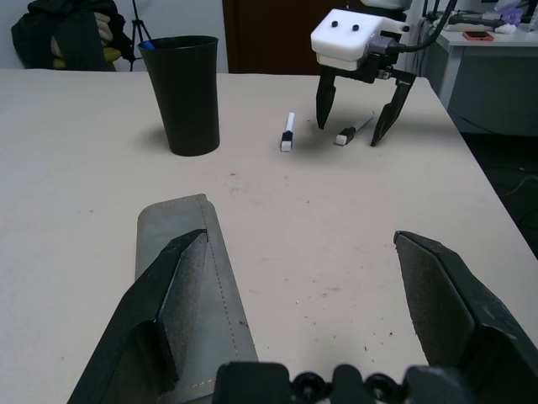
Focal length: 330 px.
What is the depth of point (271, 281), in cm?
21.6
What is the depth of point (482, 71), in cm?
173.3
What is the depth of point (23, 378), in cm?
16.8
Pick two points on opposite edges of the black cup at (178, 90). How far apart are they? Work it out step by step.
Physical size ≈ 13.1 cm
Opposite edges: (178, 37), (180, 154)
Size in pixels = √((180 − 178)² + (154 − 37)²) = 117 px
